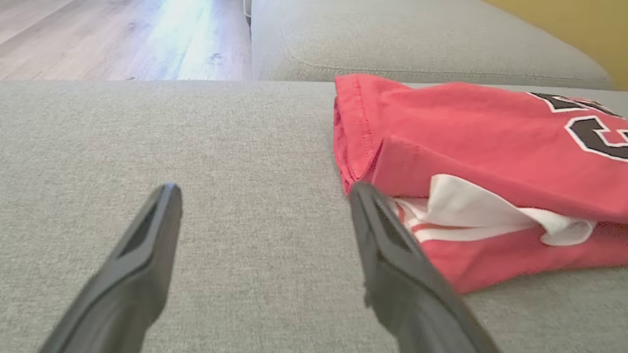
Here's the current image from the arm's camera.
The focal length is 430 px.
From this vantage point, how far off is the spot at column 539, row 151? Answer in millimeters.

272 millimeters.

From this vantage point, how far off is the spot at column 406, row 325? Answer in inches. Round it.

3 inches.

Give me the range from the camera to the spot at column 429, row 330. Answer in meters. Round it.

0.07 meters.

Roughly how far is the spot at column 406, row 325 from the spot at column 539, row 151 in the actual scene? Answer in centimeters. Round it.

23 centimeters.

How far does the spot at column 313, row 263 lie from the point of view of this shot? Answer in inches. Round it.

9 inches.

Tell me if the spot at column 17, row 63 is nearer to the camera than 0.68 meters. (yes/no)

No.

